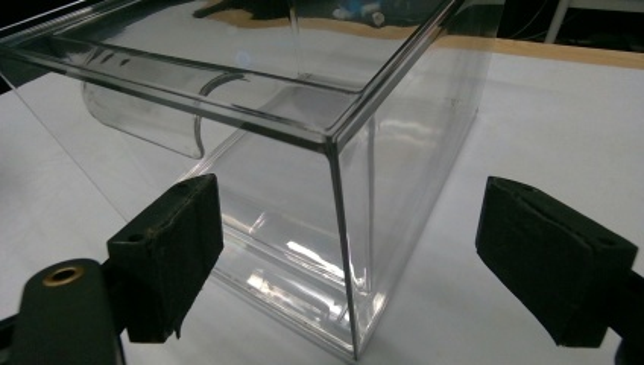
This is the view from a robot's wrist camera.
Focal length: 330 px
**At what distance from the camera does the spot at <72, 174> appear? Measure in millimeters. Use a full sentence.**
The spot at <72, 174> appears at a camera distance of 251 mm.

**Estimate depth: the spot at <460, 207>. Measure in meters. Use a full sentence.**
The distance from the camera to the spot at <460, 207> is 0.184 m.

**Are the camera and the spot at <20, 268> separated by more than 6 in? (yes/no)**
yes

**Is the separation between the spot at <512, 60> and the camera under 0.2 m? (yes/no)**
no

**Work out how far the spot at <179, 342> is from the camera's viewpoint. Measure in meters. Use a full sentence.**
The spot at <179, 342> sits 0.151 m from the camera.

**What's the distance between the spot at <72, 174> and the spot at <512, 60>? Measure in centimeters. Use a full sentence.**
In the real scene, the spot at <72, 174> and the spot at <512, 60> are separated by 37.6 cm, point to point.

